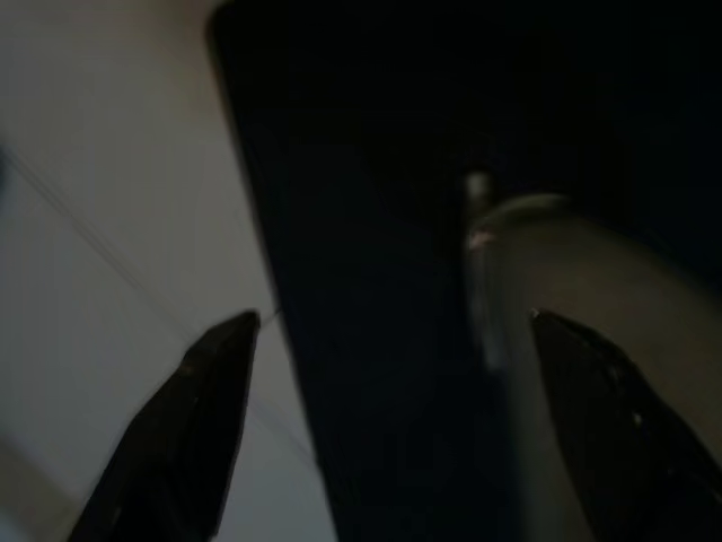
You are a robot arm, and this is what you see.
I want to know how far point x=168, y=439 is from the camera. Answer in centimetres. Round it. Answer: 7 cm
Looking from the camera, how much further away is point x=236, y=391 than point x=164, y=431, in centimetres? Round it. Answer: 2 cm
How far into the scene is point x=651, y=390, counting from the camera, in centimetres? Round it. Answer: 7 cm
